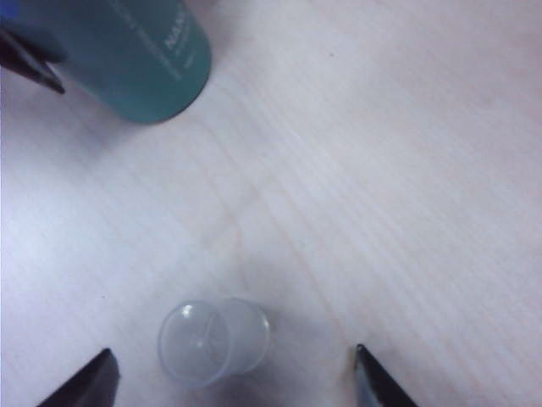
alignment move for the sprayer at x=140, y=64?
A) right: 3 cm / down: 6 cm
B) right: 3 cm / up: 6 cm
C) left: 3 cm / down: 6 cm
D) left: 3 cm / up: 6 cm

D

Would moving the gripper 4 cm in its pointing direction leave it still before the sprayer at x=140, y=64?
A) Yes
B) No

A

